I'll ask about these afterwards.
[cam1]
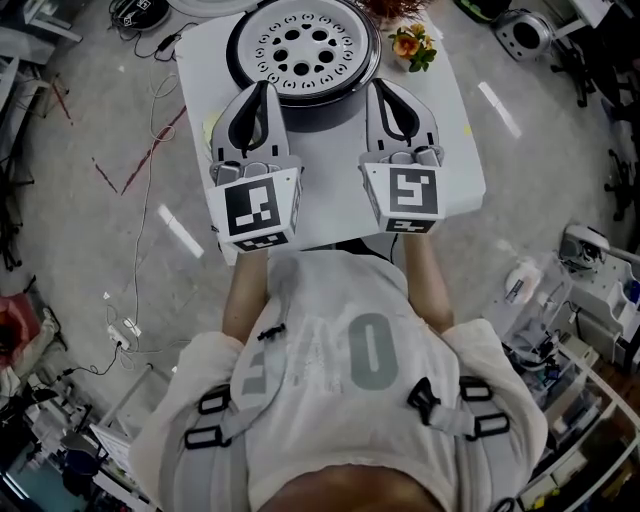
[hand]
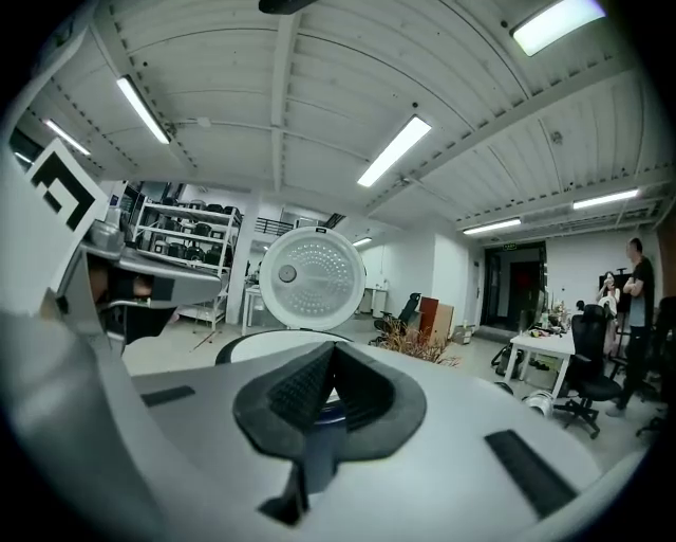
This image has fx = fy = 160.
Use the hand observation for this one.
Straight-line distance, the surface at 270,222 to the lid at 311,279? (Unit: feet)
Around 27.0ft, point to point.
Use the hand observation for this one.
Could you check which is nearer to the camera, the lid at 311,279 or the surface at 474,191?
The lid at 311,279.
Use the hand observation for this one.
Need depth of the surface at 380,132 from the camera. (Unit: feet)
Maybe 4.9ft.
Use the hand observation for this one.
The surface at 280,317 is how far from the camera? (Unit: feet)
The camera is 1.2ft from the surface at 280,317.
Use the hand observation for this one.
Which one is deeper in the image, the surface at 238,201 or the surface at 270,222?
the surface at 270,222
